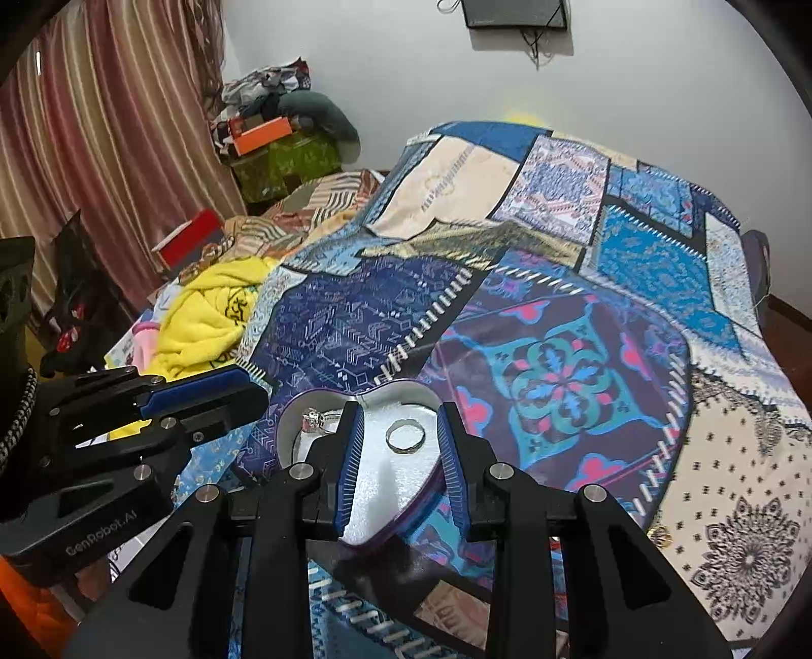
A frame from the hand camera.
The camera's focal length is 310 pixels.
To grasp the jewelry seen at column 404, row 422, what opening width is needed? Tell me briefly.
Around 23 millimeters across.

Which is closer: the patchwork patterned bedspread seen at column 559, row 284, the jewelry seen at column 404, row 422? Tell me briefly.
Closer: the jewelry

